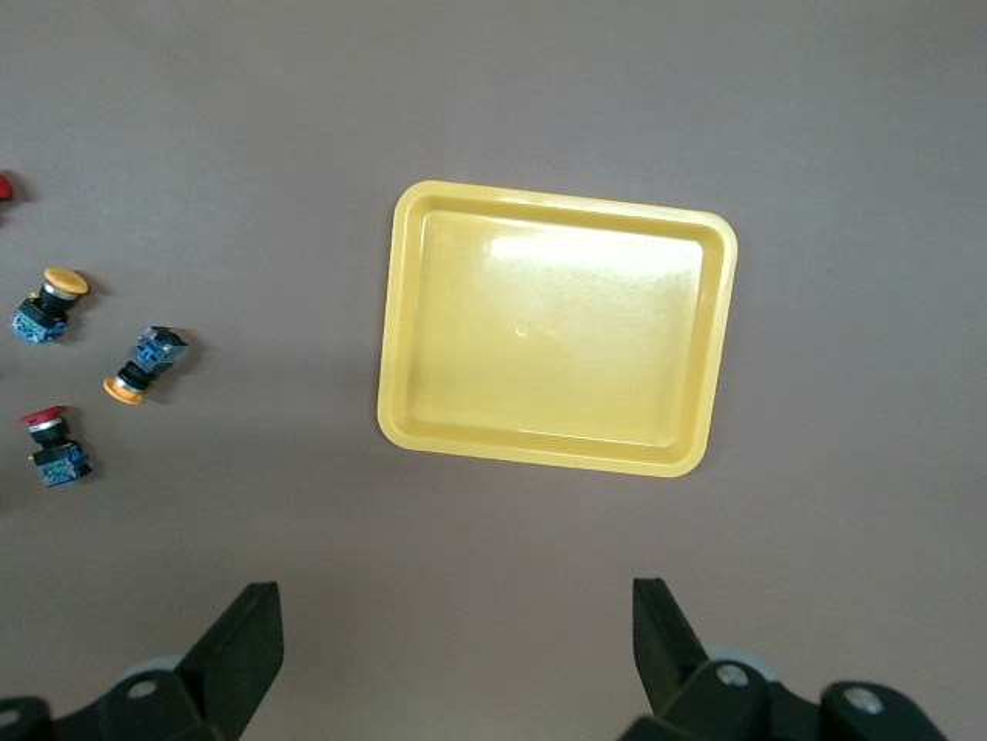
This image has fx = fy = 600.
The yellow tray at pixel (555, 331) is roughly 333 mm across.
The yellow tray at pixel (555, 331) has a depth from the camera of 610 mm.
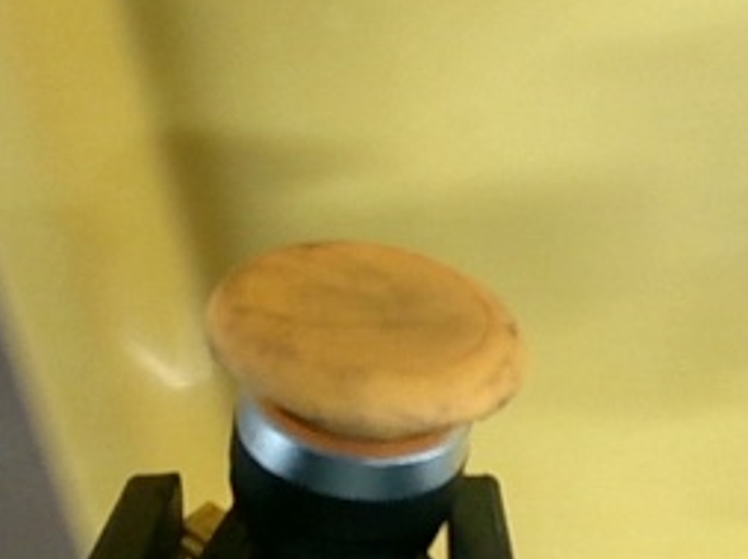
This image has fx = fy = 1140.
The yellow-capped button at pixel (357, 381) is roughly 37 mm across.
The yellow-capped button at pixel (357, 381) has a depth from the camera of 126 mm.
